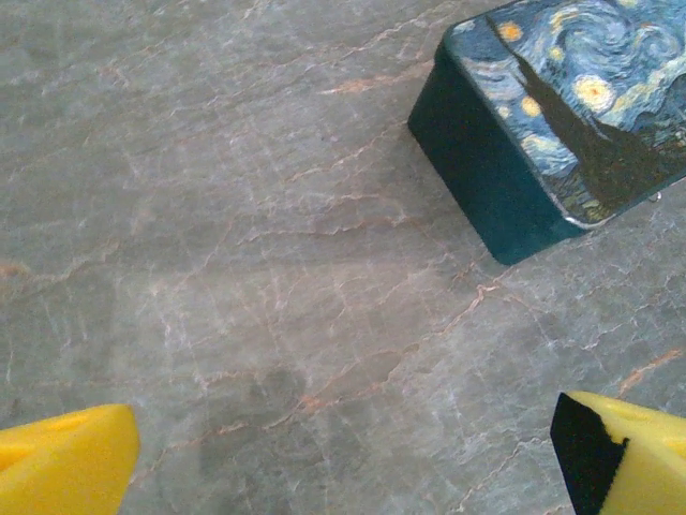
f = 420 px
**What margin of depth does the spot at pixel [264, 144] have over the spot at pixel [23, 346]? Tell me briefly.**
Estimated 5.2 centimetres.

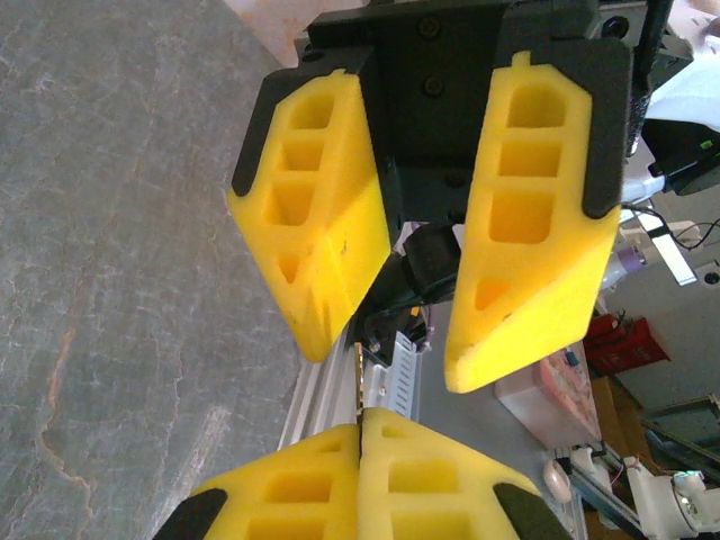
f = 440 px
**What margin of depth does the spot at pixel [191, 212] have over the spot at pixel [552, 137]? Tell me briefly.**
Estimated 34.9 centimetres.

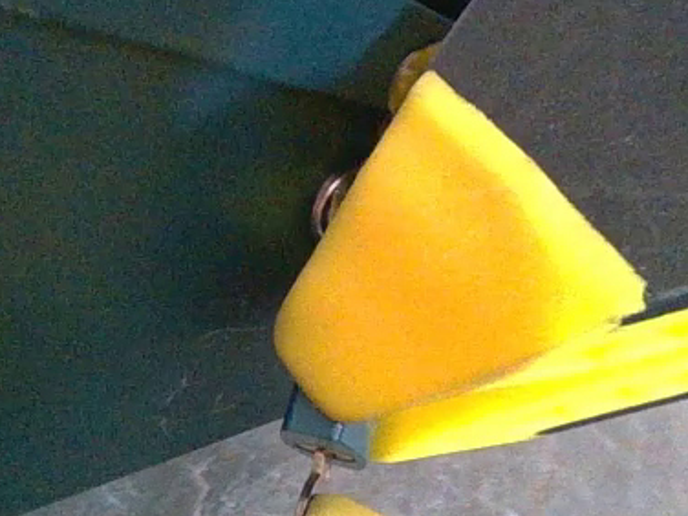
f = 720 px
**What margin of depth does the spot at pixel [432, 39] have over the spot at pixel [337, 251]? Tell me briefly.**
Estimated 3.0 centimetres.

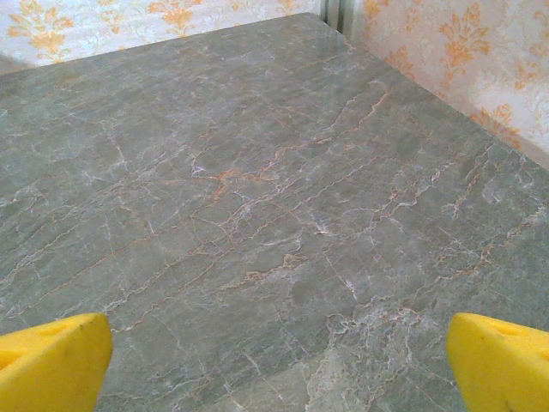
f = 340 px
**What margin of depth does the spot at pixel [148, 169] have over the spot at pixel [230, 347]? Tell me briefly.**
Estimated 8.7 centimetres.

